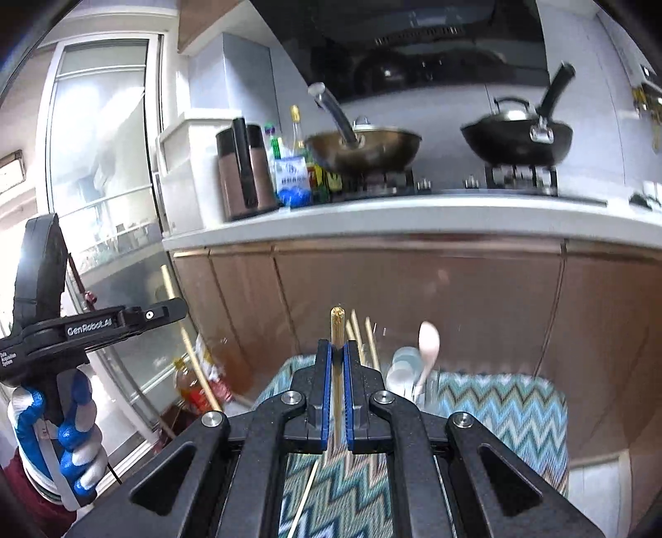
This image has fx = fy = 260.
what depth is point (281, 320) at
Point (281, 320) sits about 0.630 m away.

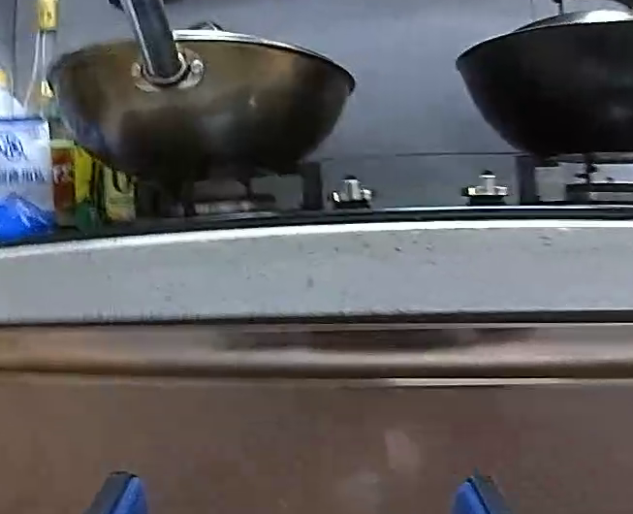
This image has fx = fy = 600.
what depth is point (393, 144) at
Point (393, 144) sits about 0.871 m away.

